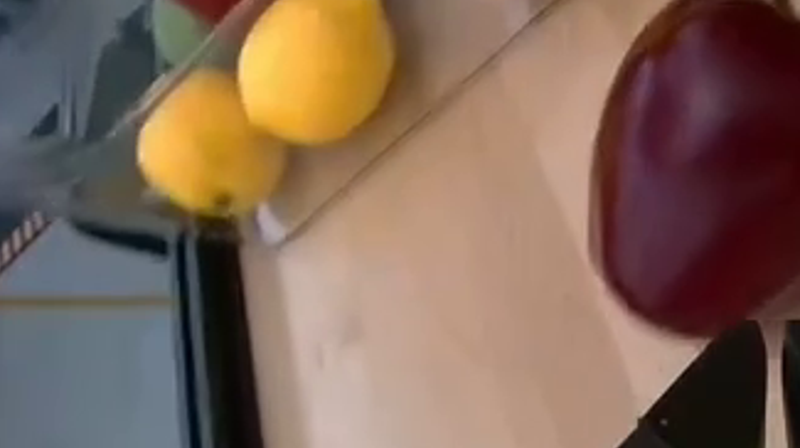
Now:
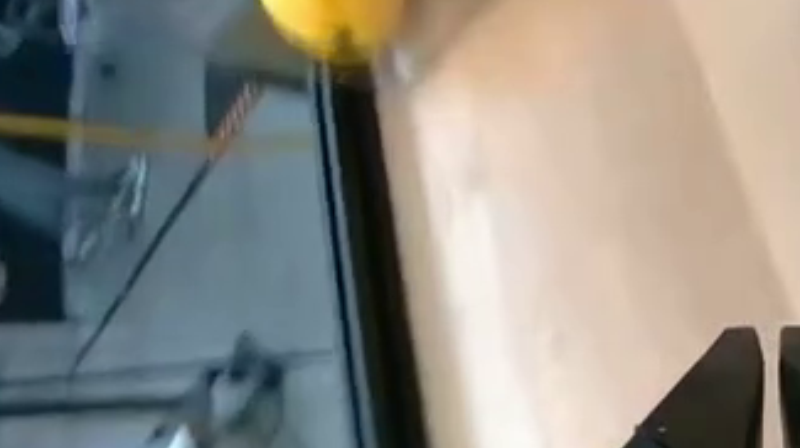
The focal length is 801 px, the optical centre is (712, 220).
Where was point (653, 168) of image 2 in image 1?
[529, 318]
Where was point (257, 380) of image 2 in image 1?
out of view
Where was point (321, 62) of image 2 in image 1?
[188, 224]
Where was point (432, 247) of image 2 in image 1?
[297, 398]
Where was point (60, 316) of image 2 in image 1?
out of view
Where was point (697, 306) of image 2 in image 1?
[569, 435]
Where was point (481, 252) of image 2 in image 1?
[352, 400]
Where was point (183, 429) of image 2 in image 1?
out of view
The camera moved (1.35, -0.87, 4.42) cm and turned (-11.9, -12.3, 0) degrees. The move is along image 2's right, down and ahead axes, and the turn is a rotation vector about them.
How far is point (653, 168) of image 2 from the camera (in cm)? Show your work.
In image 1: (529, 318)
Lens distortion: small
With the camera's turn undone = (529, 318) rotated by (11.9, 12.3, 0) degrees = (705, 150)
Shift in x = 705 - 653 = 52 px
Pixels from centre = 705 - 712 = -7 px
Depth = (focal length * move right - pixels from centre * move ahead) / shift = (801 * 1.35 - (-7) * 4.42) / 52 = (1081.35 - (-30.94)) / 52 = 1112.29 / 52 = 21.4 cm
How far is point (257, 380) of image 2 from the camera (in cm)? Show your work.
In image 1: out of view, so can't triangulate
Depth by eye ≈ 251.6 cm
